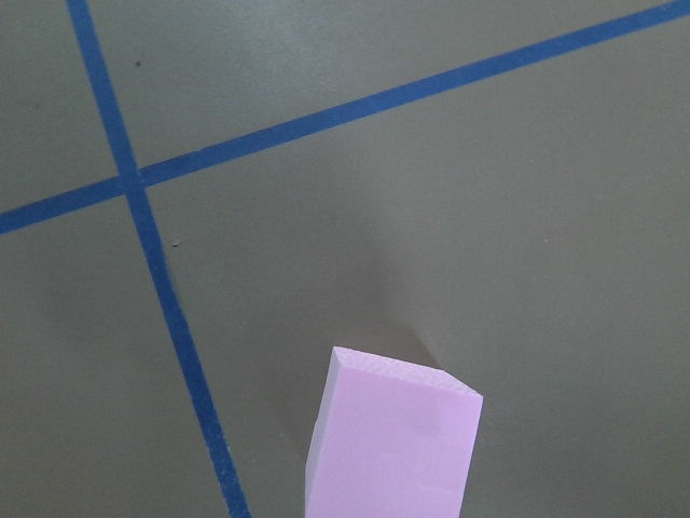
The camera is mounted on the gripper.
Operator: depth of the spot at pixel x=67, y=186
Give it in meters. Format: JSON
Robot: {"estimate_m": 0.253}
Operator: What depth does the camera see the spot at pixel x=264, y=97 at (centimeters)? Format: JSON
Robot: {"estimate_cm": 26.2}
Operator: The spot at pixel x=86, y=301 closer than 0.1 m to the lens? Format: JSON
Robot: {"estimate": false}
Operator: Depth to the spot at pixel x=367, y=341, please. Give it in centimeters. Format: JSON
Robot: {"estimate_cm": 26.1}
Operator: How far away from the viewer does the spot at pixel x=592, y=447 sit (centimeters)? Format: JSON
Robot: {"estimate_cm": 26.8}
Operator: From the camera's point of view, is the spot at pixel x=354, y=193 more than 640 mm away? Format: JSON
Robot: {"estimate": false}
